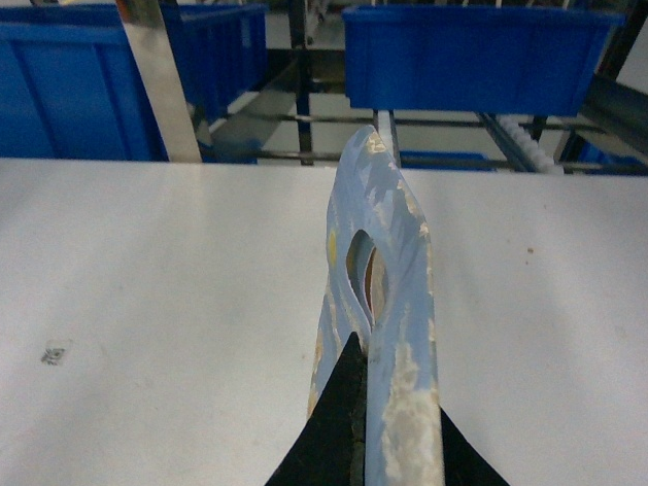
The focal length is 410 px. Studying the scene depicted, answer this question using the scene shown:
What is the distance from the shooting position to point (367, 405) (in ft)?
0.24

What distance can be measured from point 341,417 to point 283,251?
0.954 feet

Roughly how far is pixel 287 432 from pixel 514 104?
0.78 m

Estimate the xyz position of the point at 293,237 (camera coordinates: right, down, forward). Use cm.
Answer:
(-2.7, -0.5, 37.0)

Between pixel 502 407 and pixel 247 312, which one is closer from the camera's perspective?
pixel 502 407

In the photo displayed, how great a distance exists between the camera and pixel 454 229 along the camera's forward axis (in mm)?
372

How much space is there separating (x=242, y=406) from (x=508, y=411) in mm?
165

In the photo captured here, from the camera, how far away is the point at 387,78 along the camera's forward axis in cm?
79.5

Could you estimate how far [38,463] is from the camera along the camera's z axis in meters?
0.24

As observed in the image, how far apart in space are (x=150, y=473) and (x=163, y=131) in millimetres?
330

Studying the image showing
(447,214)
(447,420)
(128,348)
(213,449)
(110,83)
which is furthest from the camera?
(110,83)

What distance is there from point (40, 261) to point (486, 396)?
375mm

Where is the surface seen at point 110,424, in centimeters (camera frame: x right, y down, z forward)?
(-13.2, 11.2, 25.3)

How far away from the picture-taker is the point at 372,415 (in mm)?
73

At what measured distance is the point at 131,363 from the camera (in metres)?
0.28

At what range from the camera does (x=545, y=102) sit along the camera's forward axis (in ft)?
2.60

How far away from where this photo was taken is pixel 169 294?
1.072 ft

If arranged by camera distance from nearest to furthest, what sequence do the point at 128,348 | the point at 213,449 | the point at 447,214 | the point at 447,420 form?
the point at 447,420 → the point at 213,449 → the point at 128,348 → the point at 447,214

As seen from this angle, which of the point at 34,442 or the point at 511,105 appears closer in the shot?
the point at 34,442

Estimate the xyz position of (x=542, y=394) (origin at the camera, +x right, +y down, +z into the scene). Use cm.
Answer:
(13.8, 9.7, 25.6)

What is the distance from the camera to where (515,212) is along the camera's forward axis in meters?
0.39

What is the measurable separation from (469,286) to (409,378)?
0.27m

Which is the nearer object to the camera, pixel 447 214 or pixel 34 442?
pixel 34 442
